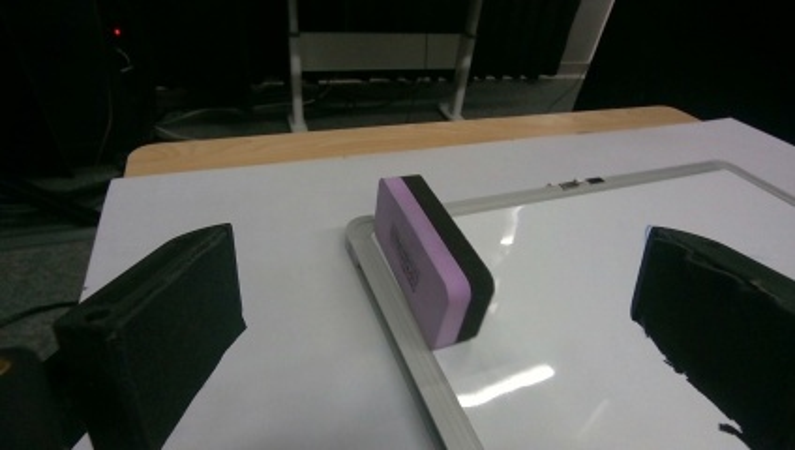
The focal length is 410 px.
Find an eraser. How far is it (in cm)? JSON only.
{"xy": [443, 276], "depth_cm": 20.7}
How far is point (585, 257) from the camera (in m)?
0.31
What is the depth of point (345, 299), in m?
0.26
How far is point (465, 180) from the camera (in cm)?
39.1
